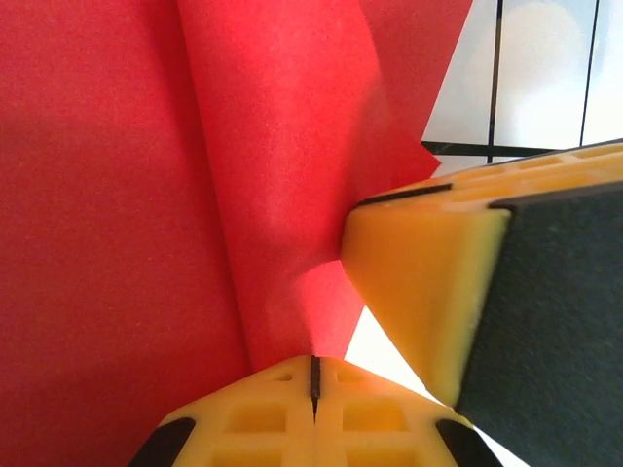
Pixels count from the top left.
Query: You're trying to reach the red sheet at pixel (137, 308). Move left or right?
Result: Left.
